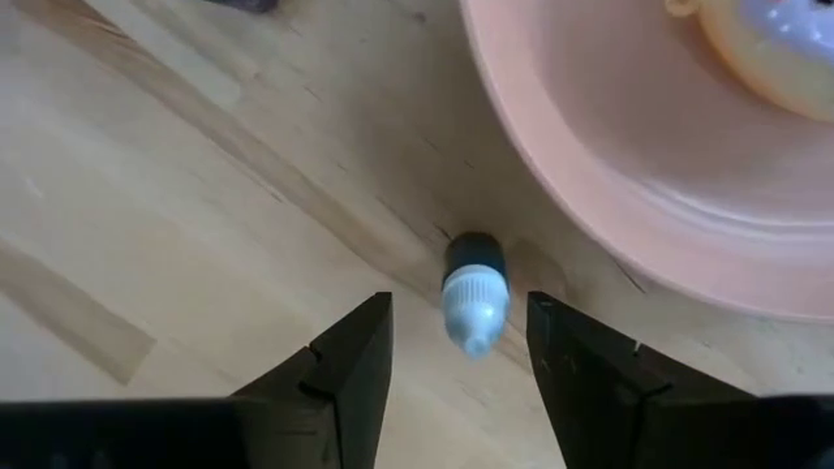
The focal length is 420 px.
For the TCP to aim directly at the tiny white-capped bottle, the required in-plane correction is 2 mm to the right and 8 mm up.
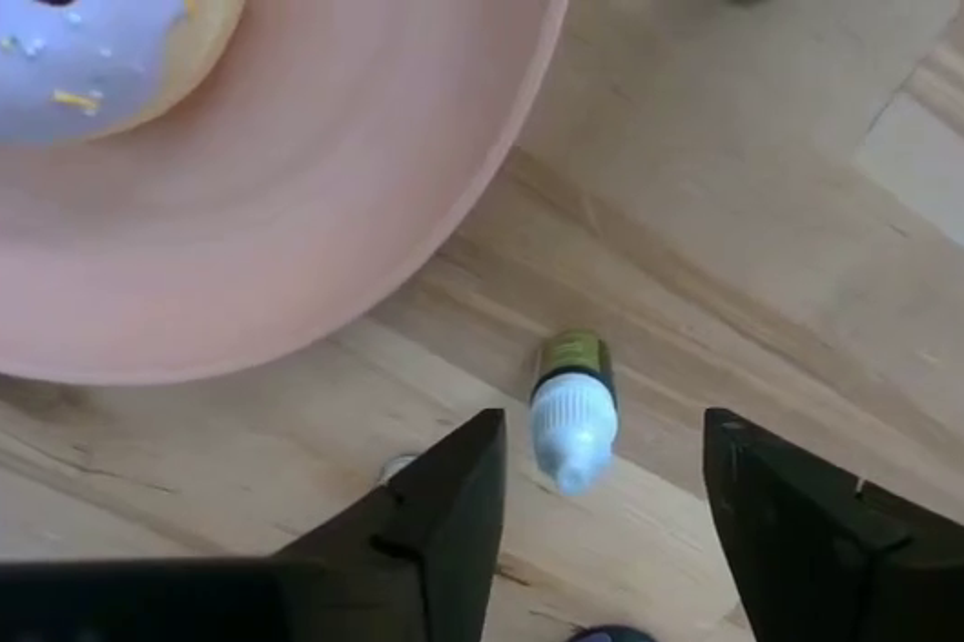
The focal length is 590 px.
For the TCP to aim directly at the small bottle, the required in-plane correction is 7 mm to the left and 4 mm up.
